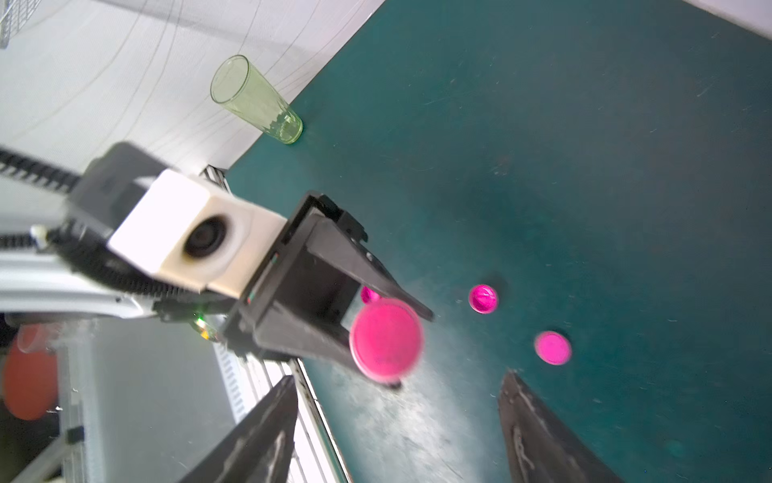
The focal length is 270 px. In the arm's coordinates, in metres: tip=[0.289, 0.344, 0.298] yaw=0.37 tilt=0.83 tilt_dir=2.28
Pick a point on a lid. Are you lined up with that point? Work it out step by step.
Lid: at (386, 339)
Going straight down, the gripper lands at: (470, 345)
Offset right in the picture ≈ -0.009 m
Offset up in the picture ≈ 0.014 m
Picture right, in the arm's axes = (cos(yaw), sin(yaw)) = (cos(0.37), sin(0.37)) = (0.932, 0.362)
Picture up, in the arm's axes = (-sin(yaw), cos(yaw)) = (-0.362, 0.932)
Move = offset right * picture right + offset up * picture up = -0.009 * (0.932, 0.362) + 0.014 * (-0.362, 0.932) = (-0.013, 0.010) m
Target = tip + move = (0.289, 0.344) + (-0.013, 0.010) = (0.276, 0.354) m
Distance to move = sqrt((-0.013)^2 + 0.010^2) = 0.016 m
Lined up (within 0.02 m)? 0.016 < 0.02, so yes
